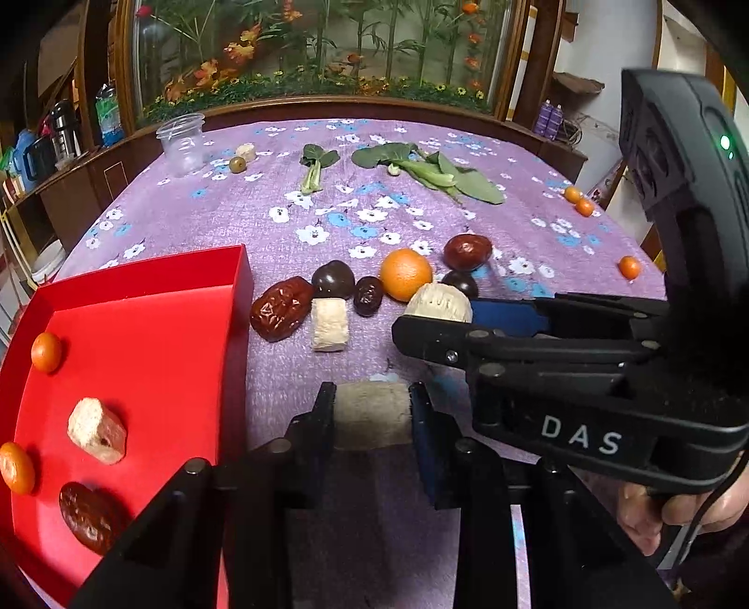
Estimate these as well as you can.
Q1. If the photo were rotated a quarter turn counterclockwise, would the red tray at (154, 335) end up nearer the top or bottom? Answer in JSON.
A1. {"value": "bottom"}

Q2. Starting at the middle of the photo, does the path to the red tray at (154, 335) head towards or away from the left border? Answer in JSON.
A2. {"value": "towards"}

